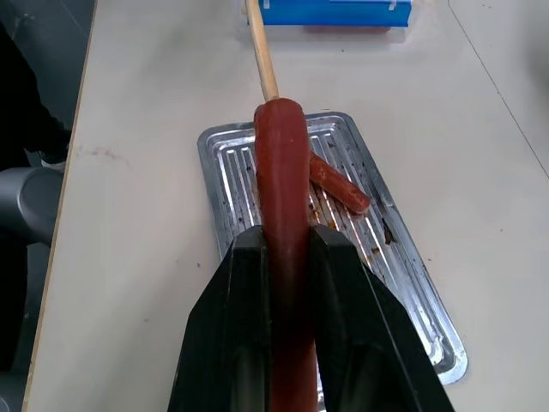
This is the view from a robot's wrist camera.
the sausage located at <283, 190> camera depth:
9.1 cm
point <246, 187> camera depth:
27.4 cm
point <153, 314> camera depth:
23.7 cm
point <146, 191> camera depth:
27.9 cm
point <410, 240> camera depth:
24.9 cm
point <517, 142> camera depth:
29.9 cm
